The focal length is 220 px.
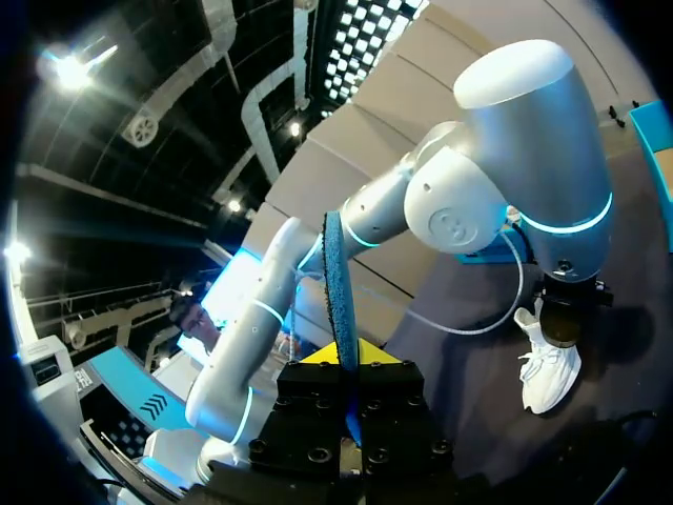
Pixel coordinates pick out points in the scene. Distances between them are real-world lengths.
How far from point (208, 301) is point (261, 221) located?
850 mm

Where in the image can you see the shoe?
[549, 366]

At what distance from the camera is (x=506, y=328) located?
1.460ft

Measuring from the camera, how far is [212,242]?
5284mm

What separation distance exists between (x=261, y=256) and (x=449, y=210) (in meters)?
1.992

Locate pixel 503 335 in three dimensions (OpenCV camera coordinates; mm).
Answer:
(386, 195, 445)

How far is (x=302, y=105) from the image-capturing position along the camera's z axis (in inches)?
193.60

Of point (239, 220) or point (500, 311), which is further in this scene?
point (239, 220)

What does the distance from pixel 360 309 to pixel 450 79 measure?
2644 mm

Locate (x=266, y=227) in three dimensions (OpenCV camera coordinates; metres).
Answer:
(-0.771, -0.280, 1.893)

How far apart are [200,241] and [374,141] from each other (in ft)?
17.316

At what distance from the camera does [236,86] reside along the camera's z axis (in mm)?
2979

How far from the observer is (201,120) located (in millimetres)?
2948

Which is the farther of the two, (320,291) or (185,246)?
(185,246)

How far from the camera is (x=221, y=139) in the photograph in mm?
3845

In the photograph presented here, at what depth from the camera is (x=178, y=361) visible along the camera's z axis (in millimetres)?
2106

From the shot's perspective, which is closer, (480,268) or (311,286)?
(480,268)

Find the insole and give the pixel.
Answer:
[339, 274]

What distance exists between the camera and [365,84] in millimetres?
1822
